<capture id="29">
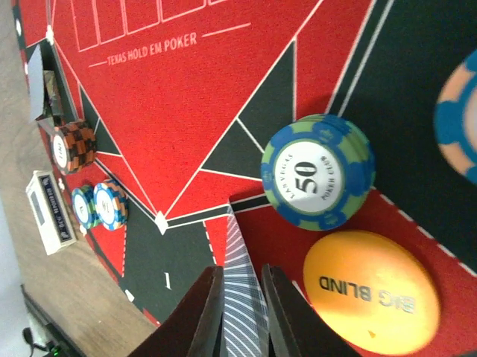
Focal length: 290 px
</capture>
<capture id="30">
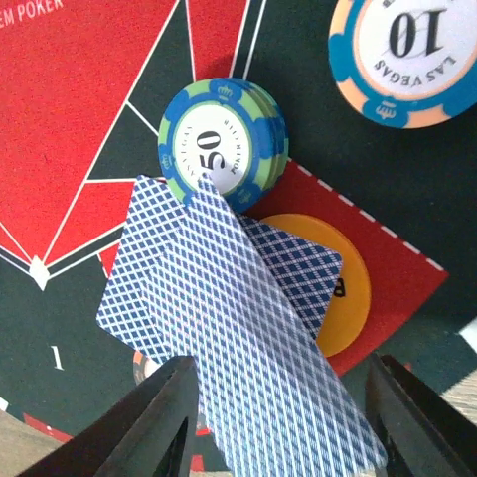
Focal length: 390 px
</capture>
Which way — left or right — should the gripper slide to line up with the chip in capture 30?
right
